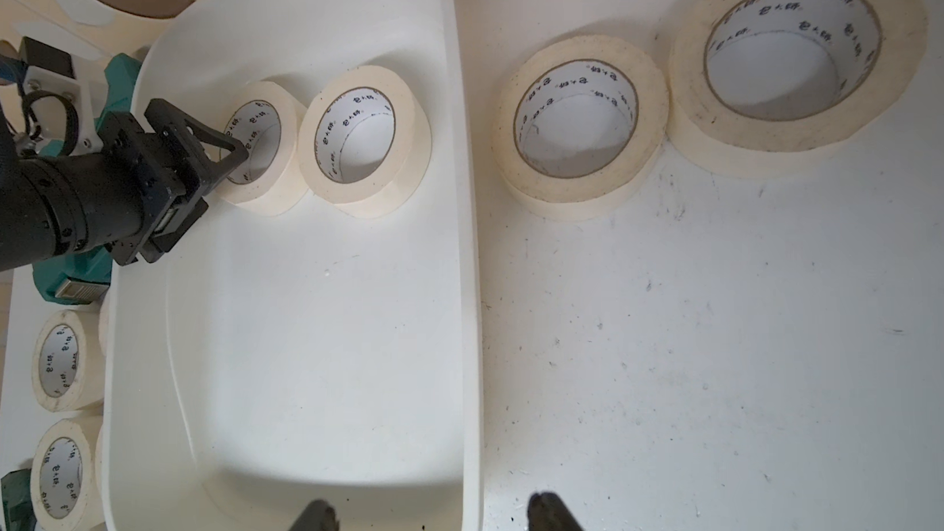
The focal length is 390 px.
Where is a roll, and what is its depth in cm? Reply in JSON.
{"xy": [365, 136], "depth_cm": 36.7}
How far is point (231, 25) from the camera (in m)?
0.36
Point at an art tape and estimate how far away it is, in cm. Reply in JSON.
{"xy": [69, 364], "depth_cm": 47.0}
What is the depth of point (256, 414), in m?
0.38
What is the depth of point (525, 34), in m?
0.32
